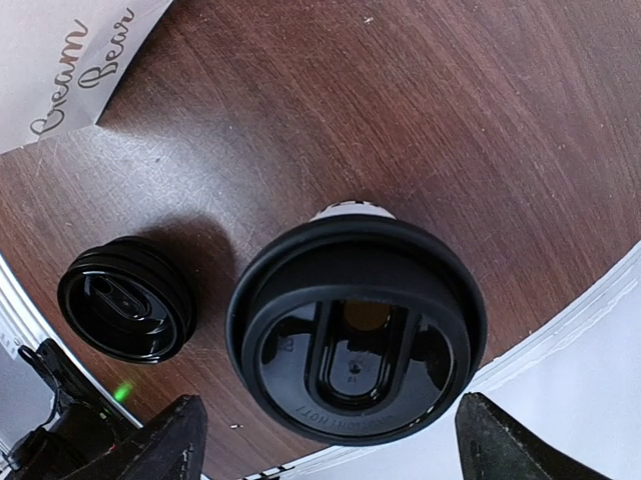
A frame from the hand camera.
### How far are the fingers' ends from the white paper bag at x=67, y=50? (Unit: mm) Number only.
203

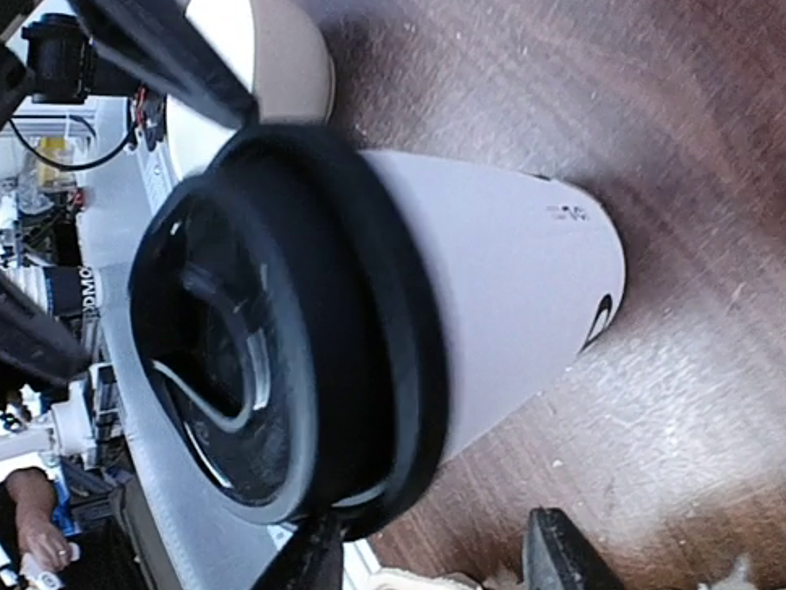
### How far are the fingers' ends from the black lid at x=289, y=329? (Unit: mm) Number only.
48

